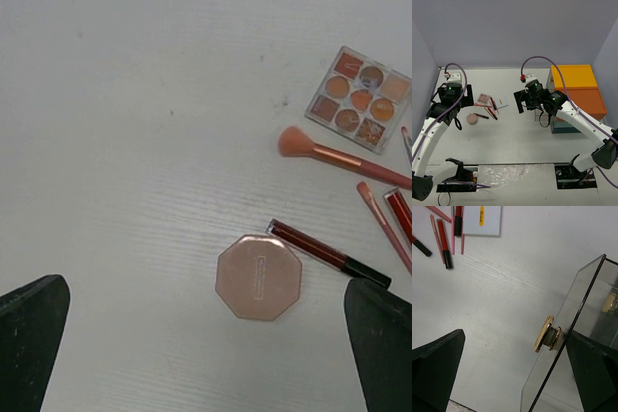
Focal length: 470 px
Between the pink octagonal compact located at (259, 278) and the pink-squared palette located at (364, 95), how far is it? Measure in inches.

6.7 inches

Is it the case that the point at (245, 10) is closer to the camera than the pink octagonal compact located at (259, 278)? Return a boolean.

False

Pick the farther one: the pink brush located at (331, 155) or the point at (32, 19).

The point at (32, 19)

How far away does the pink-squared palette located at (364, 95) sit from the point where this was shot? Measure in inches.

15.0 inches

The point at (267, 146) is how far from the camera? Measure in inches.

15.4 inches

